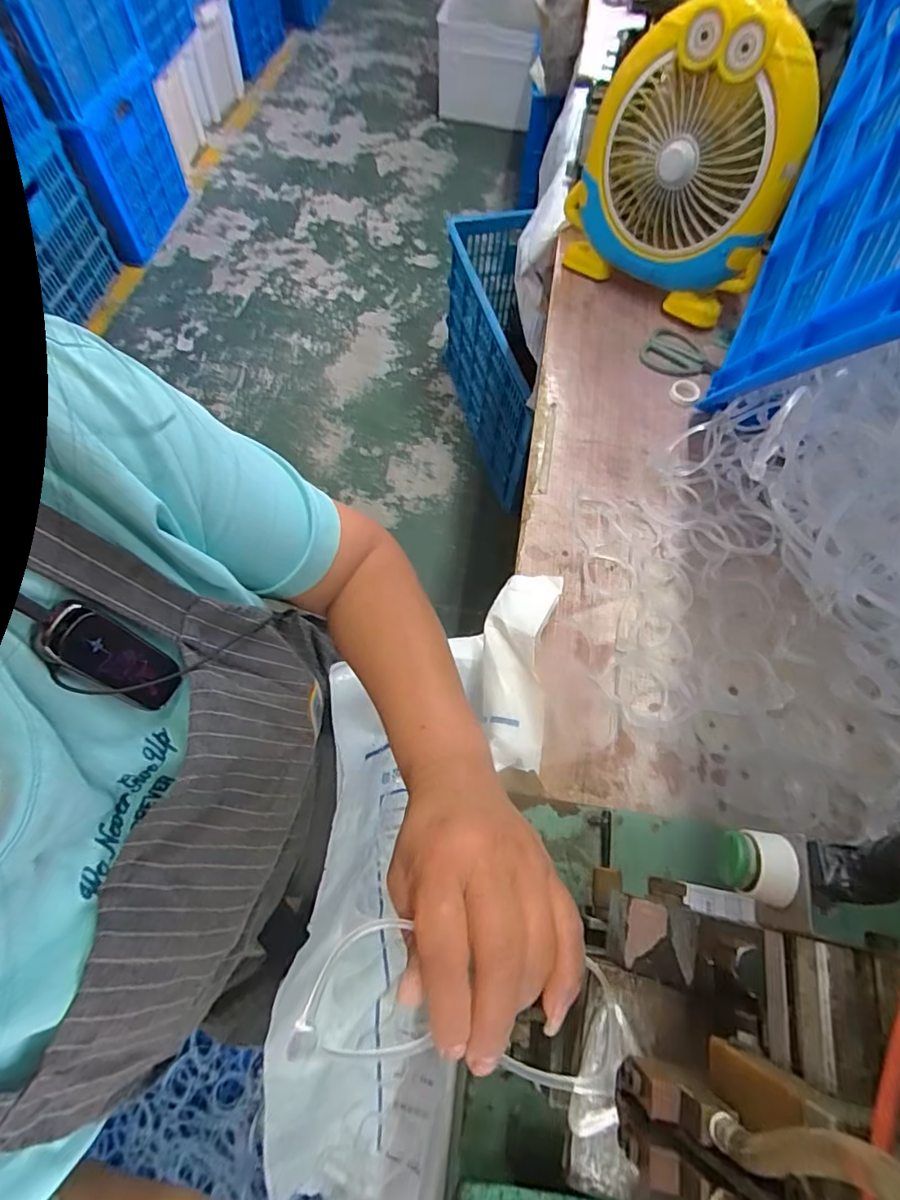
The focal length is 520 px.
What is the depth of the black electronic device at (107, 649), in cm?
22.5
